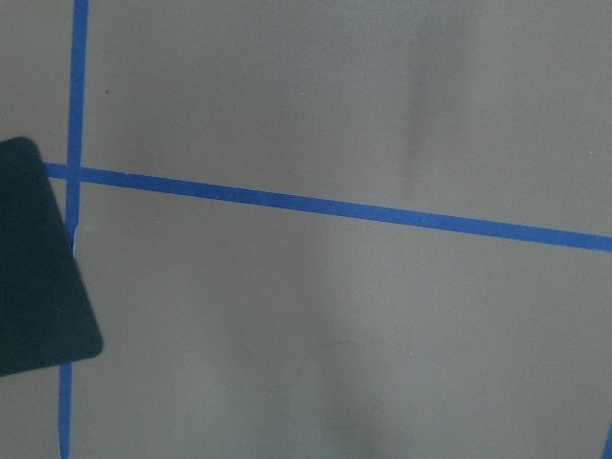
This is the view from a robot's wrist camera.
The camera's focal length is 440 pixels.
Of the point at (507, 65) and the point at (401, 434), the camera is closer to the point at (507, 65).
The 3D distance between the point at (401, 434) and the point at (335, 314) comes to 104 mm.
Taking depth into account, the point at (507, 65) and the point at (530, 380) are 212 mm apart.
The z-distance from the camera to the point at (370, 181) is 290 mm.
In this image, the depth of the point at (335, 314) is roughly 308 mm.
